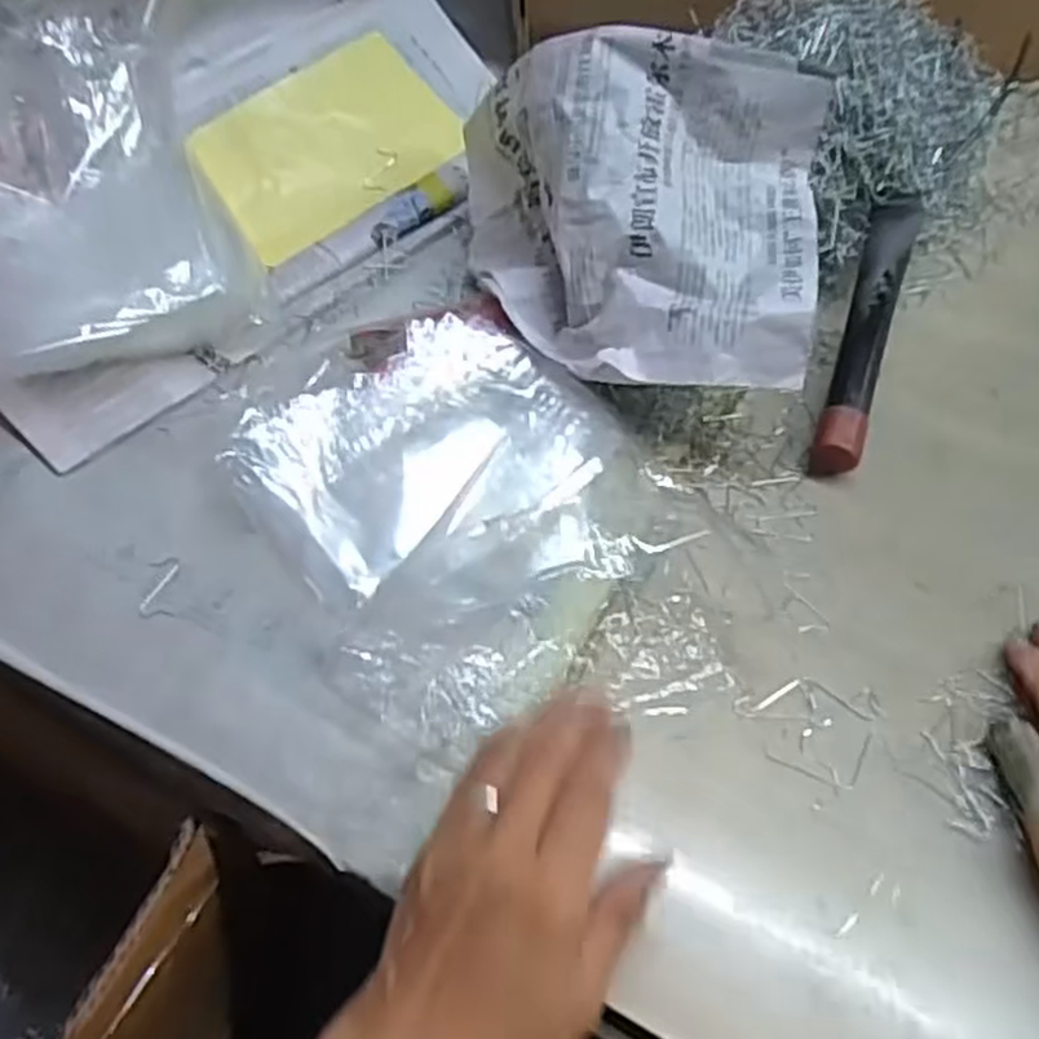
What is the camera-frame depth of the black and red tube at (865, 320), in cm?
53.1
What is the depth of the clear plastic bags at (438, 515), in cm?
48.1
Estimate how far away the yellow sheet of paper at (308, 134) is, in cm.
63.5
